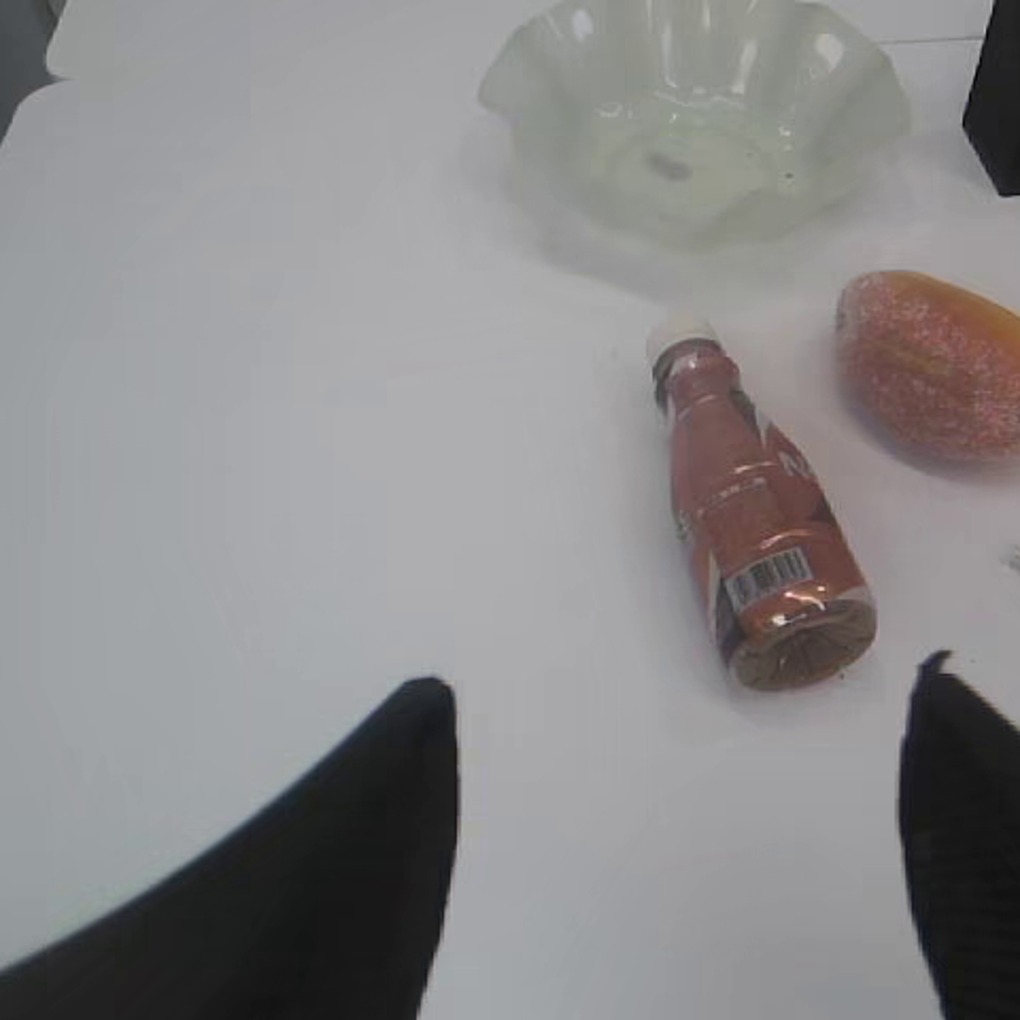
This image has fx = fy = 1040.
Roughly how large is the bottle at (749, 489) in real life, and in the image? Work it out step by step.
True span ≈ 15.1 cm
Opposite edges: (699, 338), (814, 685)
Span in the image = √((814 - 699)² + (685 - 338)²) = 366 px
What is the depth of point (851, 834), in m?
0.353
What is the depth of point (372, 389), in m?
0.473
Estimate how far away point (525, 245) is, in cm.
53.7
